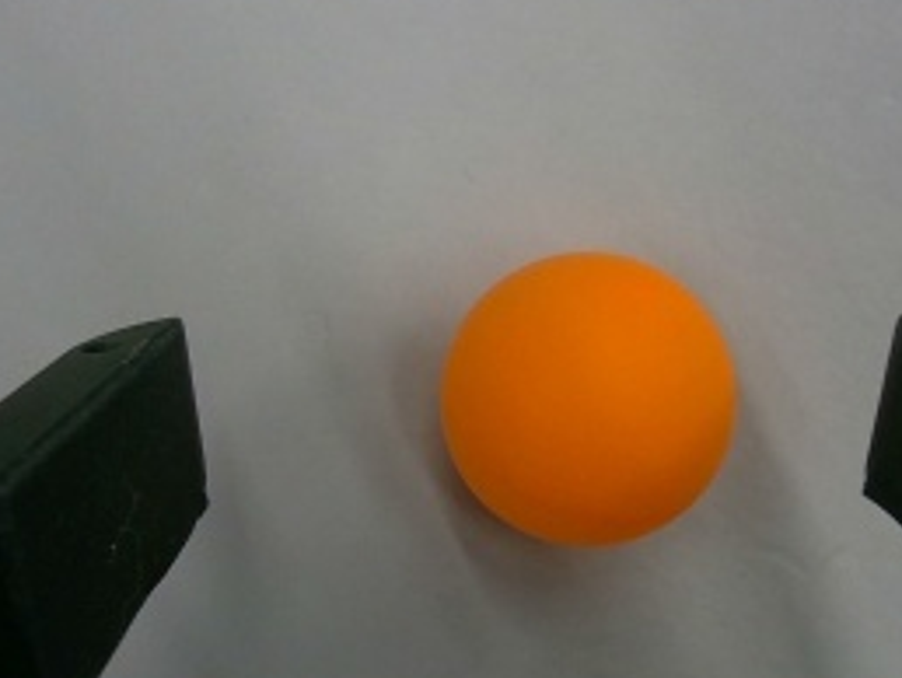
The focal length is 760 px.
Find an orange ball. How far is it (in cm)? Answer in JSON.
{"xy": [589, 400], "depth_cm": 9.5}
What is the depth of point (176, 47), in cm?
12.6
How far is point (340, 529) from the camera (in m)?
0.124
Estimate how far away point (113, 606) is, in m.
0.074
